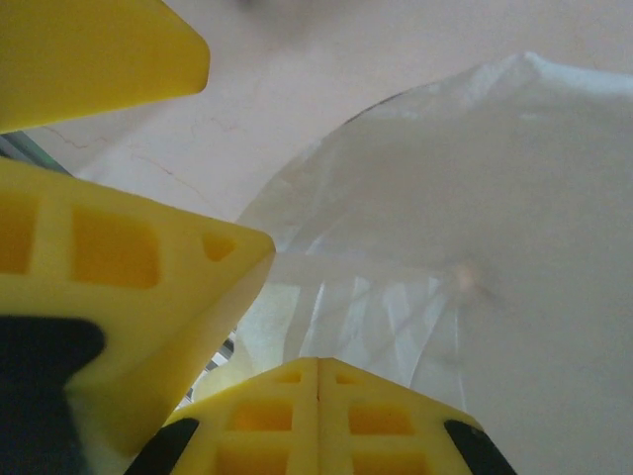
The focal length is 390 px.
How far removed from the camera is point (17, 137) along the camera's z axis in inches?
12.19

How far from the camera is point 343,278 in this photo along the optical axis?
0.820 feet

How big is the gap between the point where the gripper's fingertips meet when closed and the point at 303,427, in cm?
3.3

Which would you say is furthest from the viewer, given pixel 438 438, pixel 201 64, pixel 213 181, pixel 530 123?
pixel 213 181

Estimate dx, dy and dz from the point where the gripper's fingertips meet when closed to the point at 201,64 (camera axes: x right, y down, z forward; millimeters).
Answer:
(-35, -85, 20)

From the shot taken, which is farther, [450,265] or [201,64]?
[450,265]

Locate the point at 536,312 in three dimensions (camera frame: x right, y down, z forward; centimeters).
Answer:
(12.7, 4.3, 22.0)

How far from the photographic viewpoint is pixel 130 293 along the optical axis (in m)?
0.042

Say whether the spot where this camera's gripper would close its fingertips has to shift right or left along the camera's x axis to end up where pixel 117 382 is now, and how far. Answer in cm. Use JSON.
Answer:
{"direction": "left", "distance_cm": 2.1}

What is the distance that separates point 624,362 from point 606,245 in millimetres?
66

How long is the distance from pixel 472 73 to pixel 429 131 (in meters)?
0.040

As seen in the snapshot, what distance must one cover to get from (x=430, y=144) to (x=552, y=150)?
65 mm

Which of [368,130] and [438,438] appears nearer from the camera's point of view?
[438,438]

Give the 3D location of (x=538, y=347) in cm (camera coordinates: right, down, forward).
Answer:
(12.9, 6.3, 22.2)

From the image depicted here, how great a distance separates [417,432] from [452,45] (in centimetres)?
22.7

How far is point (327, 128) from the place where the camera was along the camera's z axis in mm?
248

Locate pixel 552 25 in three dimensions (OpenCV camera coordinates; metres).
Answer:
(0.130, -0.116, 0.210)

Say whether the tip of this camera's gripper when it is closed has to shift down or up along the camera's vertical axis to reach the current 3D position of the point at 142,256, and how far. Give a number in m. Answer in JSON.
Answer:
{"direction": "up", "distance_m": 0.031}

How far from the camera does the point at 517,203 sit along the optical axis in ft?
0.716

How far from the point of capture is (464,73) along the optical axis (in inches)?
8.80

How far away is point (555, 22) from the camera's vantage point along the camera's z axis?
0.688ft

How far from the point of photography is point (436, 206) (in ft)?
0.758

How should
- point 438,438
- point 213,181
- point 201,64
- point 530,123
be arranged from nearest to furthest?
point 438,438
point 201,64
point 530,123
point 213,181

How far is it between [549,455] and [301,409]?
23.3 cm

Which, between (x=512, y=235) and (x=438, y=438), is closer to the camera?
(x=438, y=438)

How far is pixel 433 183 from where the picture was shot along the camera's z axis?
23.1cm
